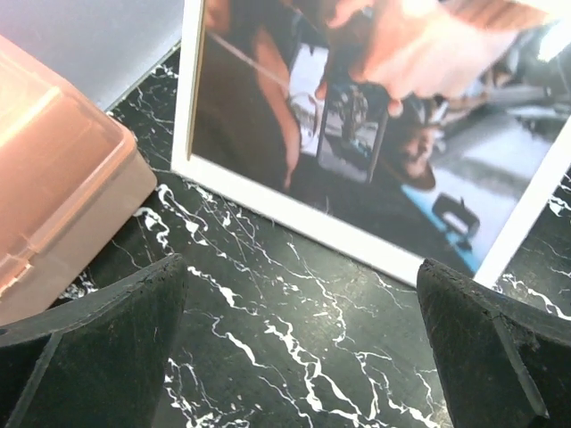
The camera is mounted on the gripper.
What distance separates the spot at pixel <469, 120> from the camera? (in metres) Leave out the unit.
0.361
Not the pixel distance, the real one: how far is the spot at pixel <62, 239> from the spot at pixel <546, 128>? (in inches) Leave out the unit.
20.2
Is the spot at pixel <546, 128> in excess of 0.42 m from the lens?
No
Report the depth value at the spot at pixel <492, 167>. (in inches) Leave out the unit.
14.4
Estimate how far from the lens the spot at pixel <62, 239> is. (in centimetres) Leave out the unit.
44.9
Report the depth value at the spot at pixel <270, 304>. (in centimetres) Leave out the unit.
47.4
